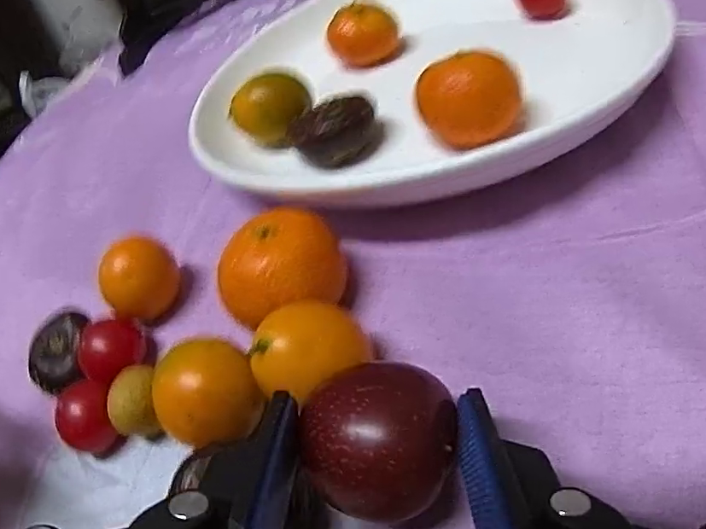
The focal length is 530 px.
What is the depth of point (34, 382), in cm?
20.0
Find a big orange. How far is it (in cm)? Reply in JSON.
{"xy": [282, 266], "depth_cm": 16.2}
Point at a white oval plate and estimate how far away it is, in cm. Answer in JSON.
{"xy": [603, 100], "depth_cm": 15.7}
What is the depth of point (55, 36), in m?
1.310
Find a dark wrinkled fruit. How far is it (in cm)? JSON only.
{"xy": [58, 351], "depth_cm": 20.0}
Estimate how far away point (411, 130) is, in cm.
23.1
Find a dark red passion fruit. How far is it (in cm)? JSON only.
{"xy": [378, 451], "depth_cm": 10.8}
